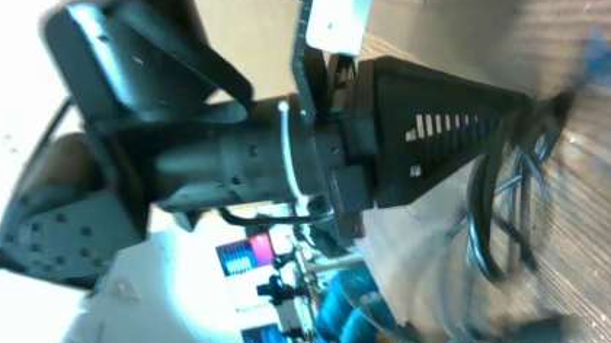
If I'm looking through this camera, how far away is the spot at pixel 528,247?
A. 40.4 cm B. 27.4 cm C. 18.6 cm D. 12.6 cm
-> B
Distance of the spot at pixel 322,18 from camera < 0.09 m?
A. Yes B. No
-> B
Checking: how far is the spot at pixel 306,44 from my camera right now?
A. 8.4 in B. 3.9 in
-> A
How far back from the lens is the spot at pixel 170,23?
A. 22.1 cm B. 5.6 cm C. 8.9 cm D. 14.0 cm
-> A
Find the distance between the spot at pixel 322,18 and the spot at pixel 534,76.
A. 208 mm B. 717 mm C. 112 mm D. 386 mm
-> C
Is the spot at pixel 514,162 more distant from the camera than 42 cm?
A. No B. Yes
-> A
